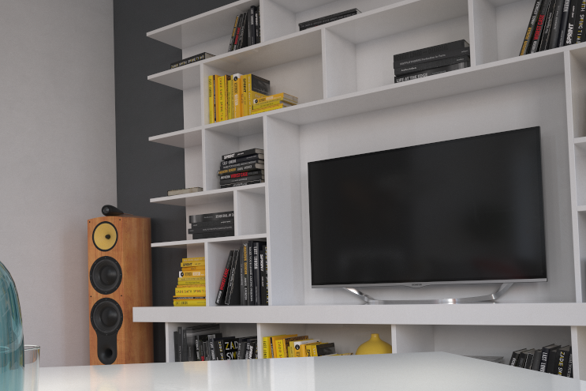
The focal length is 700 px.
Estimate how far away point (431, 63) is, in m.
3.013
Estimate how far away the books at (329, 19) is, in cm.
338.5
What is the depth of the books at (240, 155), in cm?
368.7
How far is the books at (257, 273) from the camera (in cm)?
363.3
